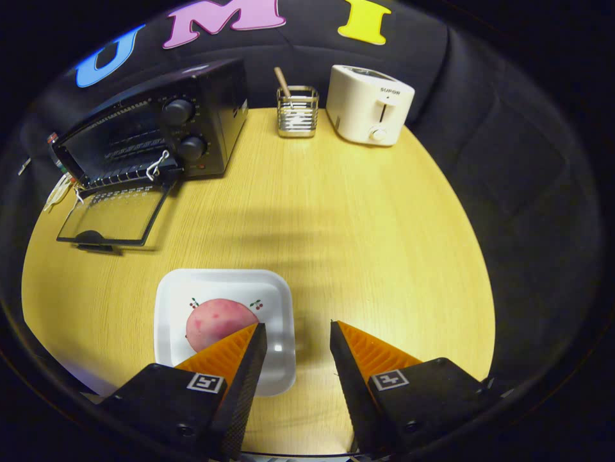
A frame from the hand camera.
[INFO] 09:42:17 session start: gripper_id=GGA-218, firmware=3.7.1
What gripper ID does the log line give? The gripper ID in the log line is GGA-218.
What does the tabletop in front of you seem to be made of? It appears to be made of light-coloured wood or a wood-look material.
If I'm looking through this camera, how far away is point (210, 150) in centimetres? 23.7
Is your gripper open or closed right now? It is open.
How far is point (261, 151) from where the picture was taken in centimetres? 31.8
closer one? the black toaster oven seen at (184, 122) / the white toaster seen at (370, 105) black toaster oven
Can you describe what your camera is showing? My open gripper is over a light wooden table holding a white square plate with a pink round item on it, a black toaster oven with its door open, a small metal container and a white toaster, with dark fabric and colourful letters behind.
